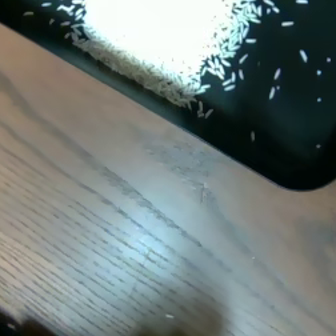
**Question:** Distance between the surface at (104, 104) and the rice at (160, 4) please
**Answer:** 2.7 in

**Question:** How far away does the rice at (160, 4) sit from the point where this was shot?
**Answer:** 10.4 in

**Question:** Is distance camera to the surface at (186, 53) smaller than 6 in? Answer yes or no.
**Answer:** No

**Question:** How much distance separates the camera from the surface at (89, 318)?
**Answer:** 11.6 in

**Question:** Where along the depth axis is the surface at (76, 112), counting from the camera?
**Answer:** 11.2 in

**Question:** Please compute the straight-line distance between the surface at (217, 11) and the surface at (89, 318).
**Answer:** 8.5 in

